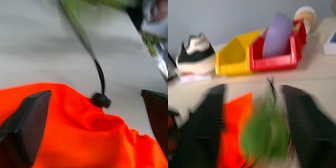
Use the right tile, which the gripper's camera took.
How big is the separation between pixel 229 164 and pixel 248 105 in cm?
10.6

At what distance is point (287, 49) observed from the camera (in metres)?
0.41

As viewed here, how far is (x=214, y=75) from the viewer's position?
519 mm

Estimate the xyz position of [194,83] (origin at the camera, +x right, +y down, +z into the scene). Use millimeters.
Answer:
(-198, -1, 530)

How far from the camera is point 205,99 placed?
3.03 inches

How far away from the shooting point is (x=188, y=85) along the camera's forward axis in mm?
537

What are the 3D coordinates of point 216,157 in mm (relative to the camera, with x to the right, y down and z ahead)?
(-16, 32, 69)

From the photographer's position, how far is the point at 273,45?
1.271ft

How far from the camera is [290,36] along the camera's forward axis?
0.39 meters

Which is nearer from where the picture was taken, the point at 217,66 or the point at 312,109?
the point at 312,109

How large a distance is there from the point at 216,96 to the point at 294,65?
1.029 feet

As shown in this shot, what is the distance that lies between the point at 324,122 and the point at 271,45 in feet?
1.10

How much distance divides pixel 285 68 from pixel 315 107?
0.33 meters

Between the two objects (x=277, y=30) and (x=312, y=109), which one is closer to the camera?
(x=312, y=109)

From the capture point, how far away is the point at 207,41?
486 mm

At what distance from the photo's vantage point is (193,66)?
49.9cm

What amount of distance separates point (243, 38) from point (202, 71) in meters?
0.18

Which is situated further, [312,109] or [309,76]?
[309,76]

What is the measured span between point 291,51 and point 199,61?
0.27 metres

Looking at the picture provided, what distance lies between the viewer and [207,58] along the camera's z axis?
0.48 m

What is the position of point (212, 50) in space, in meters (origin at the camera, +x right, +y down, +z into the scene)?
(-0.125, -0.106, 0.493)

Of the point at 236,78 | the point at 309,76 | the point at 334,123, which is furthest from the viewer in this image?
the point at 236,78

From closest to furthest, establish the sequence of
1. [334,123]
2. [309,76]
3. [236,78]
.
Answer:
1. [334,123]
2. [309,76]
3. [236,78]
